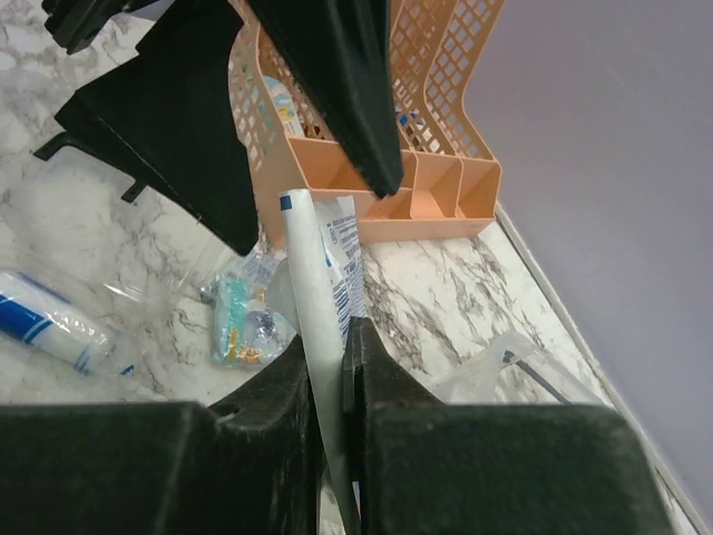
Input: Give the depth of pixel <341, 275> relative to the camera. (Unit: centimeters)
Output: Roughly 12.7 cm from the viewpoint.
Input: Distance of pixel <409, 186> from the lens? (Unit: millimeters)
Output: About 499 mm.
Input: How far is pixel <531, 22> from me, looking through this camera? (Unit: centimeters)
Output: That's 65.2 cm.
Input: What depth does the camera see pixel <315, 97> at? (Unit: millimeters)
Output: Depth: 114 mm.
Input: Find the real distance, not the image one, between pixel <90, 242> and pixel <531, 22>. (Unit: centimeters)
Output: It comes to 66.4 cm.
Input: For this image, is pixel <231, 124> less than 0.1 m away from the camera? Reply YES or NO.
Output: NO.
